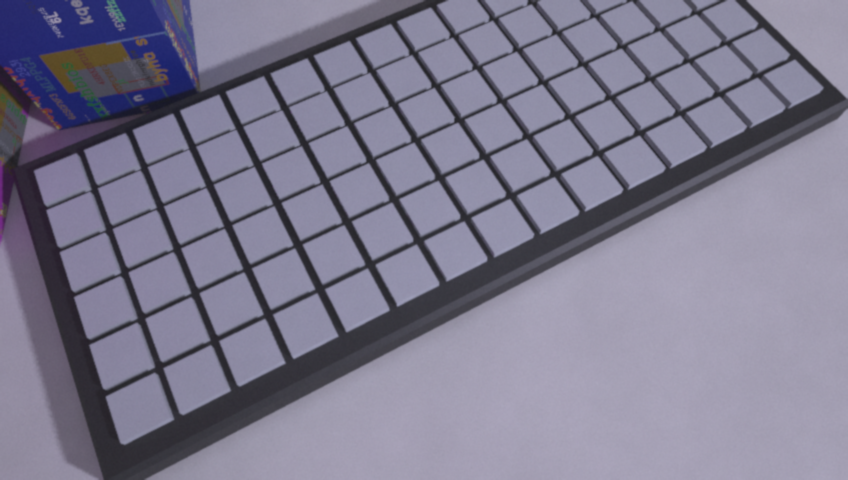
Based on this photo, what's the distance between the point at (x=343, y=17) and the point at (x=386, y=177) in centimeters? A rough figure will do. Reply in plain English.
It comes to 10 centimetres.
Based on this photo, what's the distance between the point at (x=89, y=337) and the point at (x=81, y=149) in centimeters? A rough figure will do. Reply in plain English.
It comes to 8 centimetres.
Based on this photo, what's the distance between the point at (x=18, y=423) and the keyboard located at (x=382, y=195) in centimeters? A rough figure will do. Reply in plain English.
It comes to 15 centimetres.
